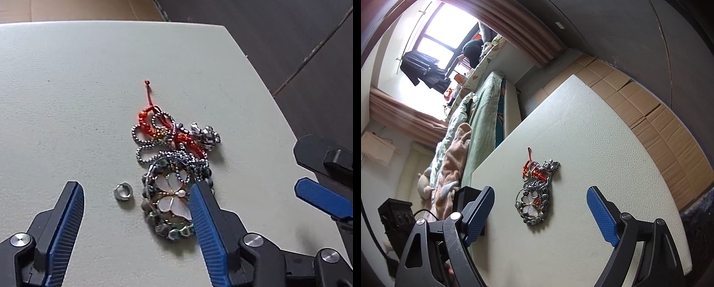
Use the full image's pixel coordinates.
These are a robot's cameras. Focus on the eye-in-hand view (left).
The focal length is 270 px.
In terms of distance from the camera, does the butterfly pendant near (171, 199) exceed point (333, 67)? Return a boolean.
false
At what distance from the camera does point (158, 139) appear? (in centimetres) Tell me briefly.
Looks like 21.4 cm.
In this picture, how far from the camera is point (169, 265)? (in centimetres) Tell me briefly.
It's about 17.2 cm away.
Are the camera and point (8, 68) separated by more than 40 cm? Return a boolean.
false
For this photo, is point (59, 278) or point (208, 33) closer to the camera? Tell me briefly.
I'd say point (59, 278).
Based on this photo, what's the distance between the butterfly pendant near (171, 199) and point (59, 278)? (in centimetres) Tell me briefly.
Roughly 12.5 cm.
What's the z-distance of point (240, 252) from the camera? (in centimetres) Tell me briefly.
Somewhere near 8.0 cm.
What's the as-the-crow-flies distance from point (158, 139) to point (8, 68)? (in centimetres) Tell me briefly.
Looks like 13.9 cm.
